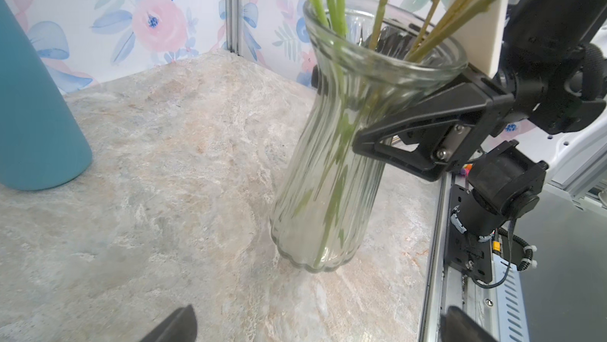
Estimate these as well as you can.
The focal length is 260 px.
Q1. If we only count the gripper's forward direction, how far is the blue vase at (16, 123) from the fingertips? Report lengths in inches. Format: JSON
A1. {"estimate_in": 8.7}

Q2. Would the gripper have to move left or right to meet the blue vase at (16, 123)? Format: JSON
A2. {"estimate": "left"}

